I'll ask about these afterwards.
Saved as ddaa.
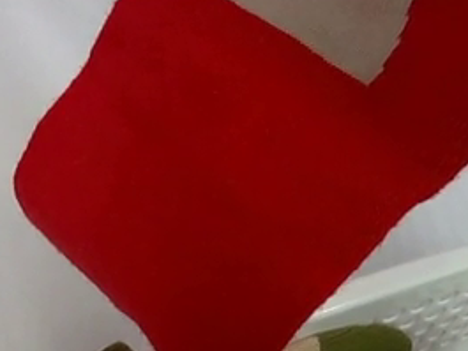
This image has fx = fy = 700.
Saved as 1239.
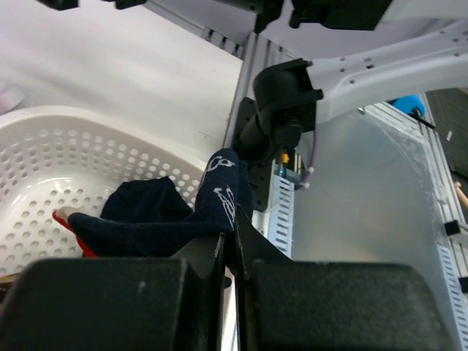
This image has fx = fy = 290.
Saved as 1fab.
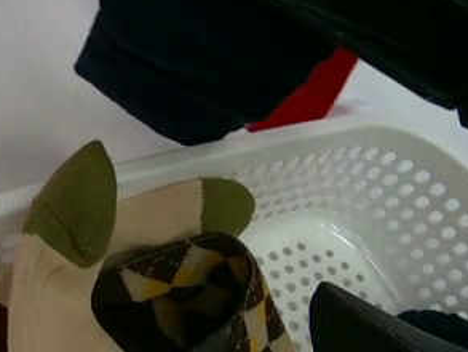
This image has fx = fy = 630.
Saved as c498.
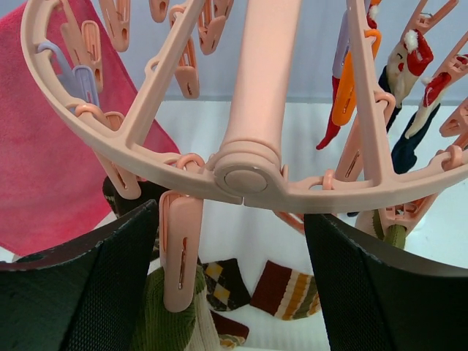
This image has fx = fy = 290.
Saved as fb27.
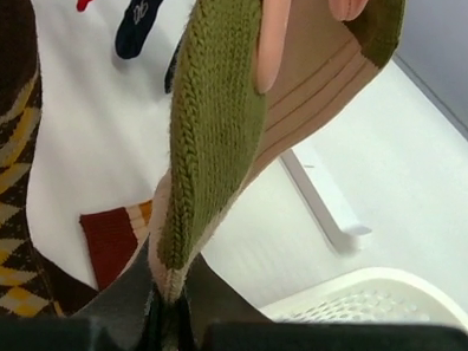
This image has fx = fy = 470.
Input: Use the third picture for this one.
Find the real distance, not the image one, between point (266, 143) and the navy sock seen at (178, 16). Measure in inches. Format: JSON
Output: {"estimate_in": 4.8}
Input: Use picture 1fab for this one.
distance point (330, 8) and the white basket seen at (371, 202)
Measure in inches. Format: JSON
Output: {"estimate_in": 9.3}
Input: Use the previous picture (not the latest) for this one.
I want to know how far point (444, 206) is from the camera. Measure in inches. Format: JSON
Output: {"estimate_in": 19.1}
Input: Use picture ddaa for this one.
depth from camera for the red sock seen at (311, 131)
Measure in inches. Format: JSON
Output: {"estimate_in": 3.7}
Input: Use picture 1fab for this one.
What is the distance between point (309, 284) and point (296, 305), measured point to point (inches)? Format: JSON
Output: {"estimate_in": 0.8}
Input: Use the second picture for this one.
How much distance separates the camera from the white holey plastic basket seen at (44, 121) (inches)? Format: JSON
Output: {"estimate_in": 9.7}
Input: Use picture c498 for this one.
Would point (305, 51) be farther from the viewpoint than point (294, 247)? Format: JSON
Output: {"estimate": true}
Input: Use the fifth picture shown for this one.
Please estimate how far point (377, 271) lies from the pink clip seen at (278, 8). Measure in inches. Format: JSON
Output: {"estimate_in": 11.3}
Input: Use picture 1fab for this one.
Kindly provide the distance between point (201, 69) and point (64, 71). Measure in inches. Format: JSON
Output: {"estimate_in": 8.3}
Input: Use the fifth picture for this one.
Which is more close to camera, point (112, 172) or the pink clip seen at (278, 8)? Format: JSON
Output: {"estimate": "pink clip seen at (278, 8)"}
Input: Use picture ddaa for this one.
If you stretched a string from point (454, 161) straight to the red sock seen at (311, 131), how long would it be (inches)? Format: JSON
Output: {"estimate_in": 0.8}
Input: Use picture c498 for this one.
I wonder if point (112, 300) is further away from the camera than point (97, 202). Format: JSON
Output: {"estimate": false}
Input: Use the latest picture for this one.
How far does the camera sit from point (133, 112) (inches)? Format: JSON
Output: {"estimate_in": 18.5}
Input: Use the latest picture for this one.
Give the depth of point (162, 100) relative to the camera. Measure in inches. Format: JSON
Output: {"estimate_in": 19.5}
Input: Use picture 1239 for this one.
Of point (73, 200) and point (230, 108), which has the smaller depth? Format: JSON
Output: {"estimate": "point (73, 200)"}
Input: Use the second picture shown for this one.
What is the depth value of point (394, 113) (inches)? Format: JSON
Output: {"estimate_in": 29.0}
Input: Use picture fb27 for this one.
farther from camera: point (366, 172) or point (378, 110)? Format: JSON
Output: {"estimate": "point (378, 110)"}
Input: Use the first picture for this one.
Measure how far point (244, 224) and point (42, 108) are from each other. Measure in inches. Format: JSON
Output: {"estimate_in": 10.9}
